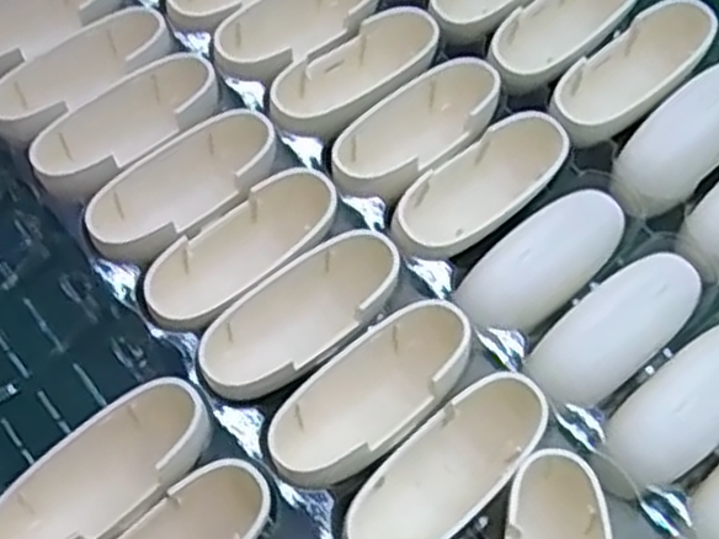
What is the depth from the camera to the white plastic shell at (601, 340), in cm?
28.0
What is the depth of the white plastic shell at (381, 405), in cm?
27.5
